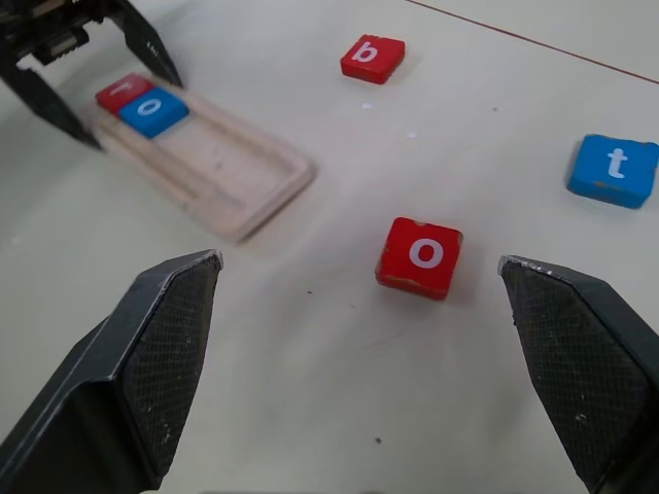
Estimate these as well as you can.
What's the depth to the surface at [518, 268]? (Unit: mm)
97
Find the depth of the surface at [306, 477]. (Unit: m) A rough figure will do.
0.14
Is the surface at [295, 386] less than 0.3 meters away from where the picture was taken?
Yes
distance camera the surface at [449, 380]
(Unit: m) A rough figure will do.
0.15
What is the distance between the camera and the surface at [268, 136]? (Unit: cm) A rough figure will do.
24
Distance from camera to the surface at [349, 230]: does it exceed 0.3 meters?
No
